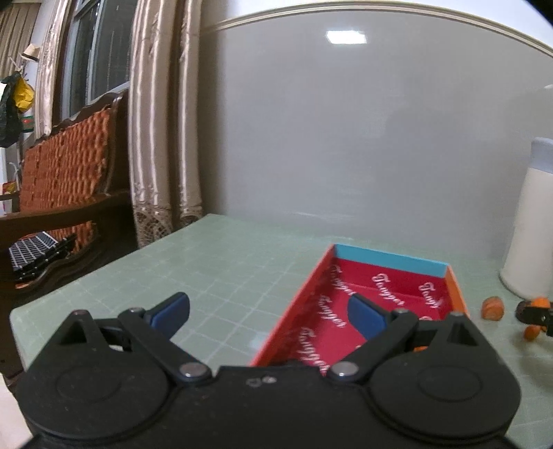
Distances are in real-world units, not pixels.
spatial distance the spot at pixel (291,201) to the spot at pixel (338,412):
57.2 centimeters
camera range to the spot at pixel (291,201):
60.3 centimeters
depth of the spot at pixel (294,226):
61.8 centimeters
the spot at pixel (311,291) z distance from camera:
26.3 centimeters
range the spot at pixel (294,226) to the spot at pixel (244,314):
36.3 centimeters
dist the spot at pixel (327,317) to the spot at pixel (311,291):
4.3 centimeters
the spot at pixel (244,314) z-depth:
28.4 centimeters
